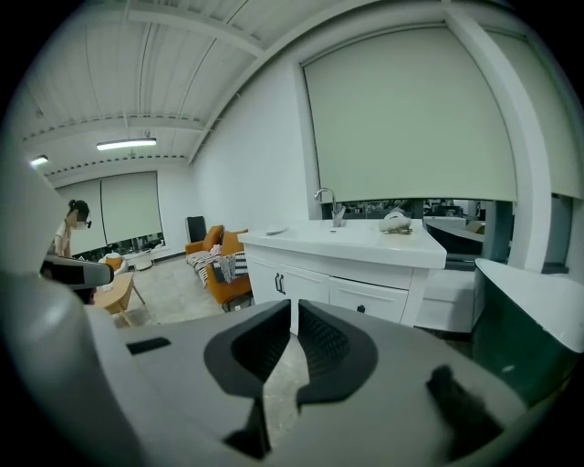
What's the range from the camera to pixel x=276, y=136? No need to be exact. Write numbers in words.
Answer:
One hundred seventeen centimetres.
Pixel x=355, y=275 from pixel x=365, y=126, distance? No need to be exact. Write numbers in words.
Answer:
One hundred eight centimetres.
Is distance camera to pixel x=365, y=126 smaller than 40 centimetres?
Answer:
No.
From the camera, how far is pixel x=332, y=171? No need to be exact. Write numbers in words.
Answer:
One hundred nine centimetres.
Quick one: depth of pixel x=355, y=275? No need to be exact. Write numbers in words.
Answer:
Forty-seven centimetres.
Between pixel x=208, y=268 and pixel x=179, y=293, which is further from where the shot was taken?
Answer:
Pixel x=179, y=293.
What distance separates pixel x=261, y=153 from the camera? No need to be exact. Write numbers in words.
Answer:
One hundred thirty-five centimetres.
